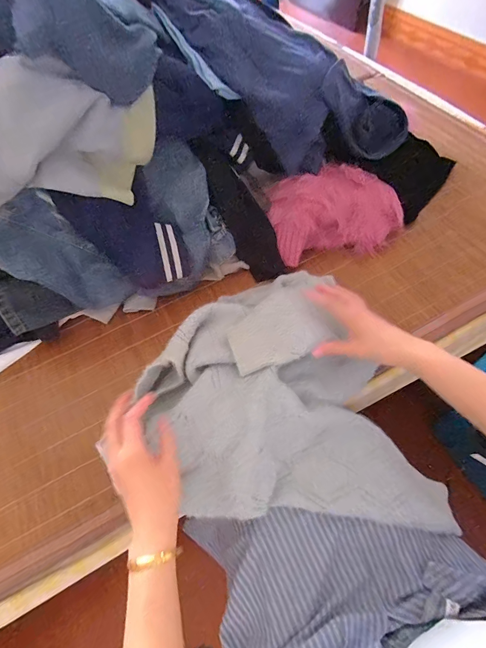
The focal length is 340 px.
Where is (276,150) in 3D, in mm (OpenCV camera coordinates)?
(62, -319, 617)

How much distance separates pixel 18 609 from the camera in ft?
1.384

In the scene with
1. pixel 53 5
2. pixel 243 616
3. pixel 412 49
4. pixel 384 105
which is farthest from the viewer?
pixel 412 49

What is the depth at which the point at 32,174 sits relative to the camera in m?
0.448

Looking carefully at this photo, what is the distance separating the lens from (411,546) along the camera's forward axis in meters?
0.447

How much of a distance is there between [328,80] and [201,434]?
0.597m

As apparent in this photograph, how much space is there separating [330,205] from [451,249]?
0.264 meters

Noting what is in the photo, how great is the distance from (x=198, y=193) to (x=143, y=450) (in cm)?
42.0

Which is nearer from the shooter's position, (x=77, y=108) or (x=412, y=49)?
(x=77, y=108)

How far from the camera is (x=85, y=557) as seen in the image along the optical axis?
1.475 feet

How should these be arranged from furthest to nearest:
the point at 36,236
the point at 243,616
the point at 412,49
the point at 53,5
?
the point at 412,49, the point at 36,236, the point at 243,616, the point at 53,5

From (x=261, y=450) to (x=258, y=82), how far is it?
23.24 inches

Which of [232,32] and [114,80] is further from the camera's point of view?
[232,32]

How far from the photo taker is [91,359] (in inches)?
23.04

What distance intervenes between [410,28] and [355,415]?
2000 mm

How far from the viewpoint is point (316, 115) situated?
0.582m

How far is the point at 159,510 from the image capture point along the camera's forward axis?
345mm

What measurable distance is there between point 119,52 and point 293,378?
48.8 cm

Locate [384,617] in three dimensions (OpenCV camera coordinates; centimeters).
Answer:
(17.5, 36.3, 41.4)

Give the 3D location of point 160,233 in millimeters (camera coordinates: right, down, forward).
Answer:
(-140, -154, 568)

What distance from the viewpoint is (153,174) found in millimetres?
546

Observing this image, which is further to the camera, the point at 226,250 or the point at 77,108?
the point at 226,250

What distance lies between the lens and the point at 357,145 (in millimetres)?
611
